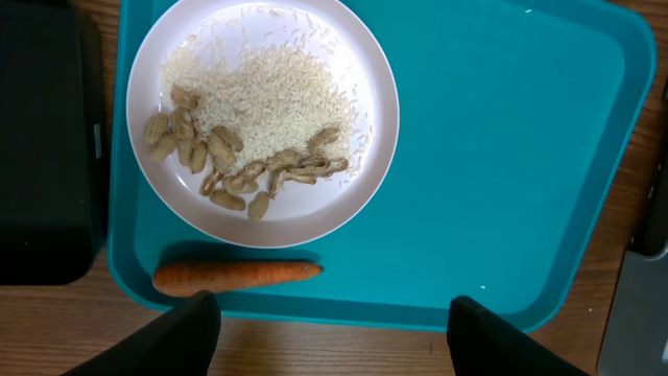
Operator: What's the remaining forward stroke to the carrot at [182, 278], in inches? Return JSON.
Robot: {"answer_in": 5.0}
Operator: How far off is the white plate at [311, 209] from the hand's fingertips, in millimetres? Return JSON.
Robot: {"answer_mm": 181}
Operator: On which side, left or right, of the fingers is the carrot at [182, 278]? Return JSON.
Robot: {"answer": "left"}
